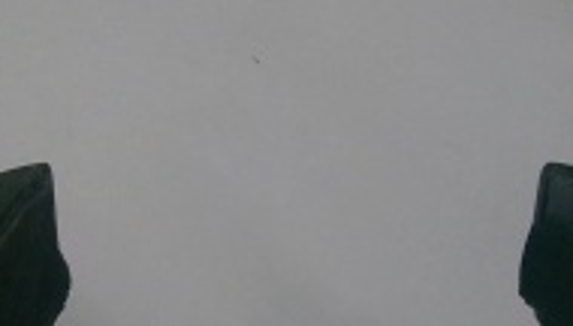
**camera to the point at (493, 119) distance pls
A rough figure will do.**
28 cm.

**between the point at (429, 246) and the point at (444, 113) which is further from camera**
The point at (444, 113).

**Find the distance between the point at (429, 246) and the point at (538, 164). A rough figure will do.**
8 cm.

**Range to the point at (523, 315)? A rough figure will do.**
21 cm.

**What depth would a depth sensor at the camera report for the point at (384, 19)? A rough figure will do.**
31 cm.

**Compared with the point at (538, 164), is the point at (532, 7) farther from the camera?**
Yes.

**Distance, the point at (493, 119) to the point at (532, 7)? A rough figure will do.**
12 cm.

